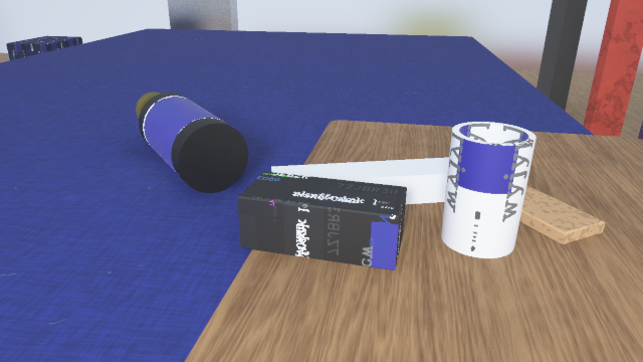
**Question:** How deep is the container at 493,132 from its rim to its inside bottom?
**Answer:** 57 mm

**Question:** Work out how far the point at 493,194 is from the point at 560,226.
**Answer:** 57 mm

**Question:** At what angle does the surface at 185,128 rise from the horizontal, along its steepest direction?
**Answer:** 34 degrees

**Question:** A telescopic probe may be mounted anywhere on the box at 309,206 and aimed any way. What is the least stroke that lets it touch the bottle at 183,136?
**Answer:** 50 mm

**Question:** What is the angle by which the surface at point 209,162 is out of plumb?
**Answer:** 0 degrees

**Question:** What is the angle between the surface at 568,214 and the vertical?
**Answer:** 90 degrees

